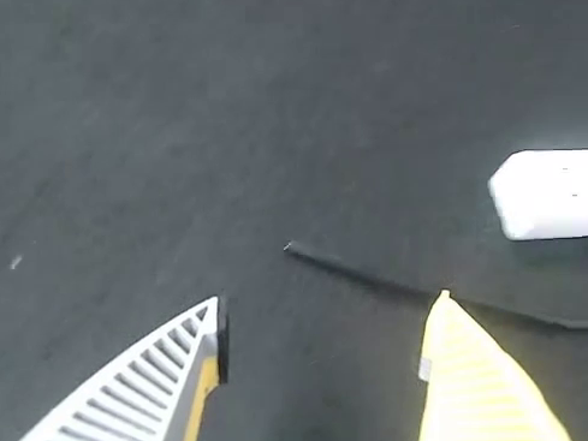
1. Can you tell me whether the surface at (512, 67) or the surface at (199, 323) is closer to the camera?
Closer: the surface at (199, 323)
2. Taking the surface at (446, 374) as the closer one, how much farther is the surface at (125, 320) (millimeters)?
My estimate is 77 mm.
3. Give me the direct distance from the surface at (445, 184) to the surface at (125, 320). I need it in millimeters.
About 137 mm apart.
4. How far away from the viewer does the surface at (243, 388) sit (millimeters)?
Its depth is about 181 mm.
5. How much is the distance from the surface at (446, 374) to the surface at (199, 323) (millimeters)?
Straight line: 51 mm.
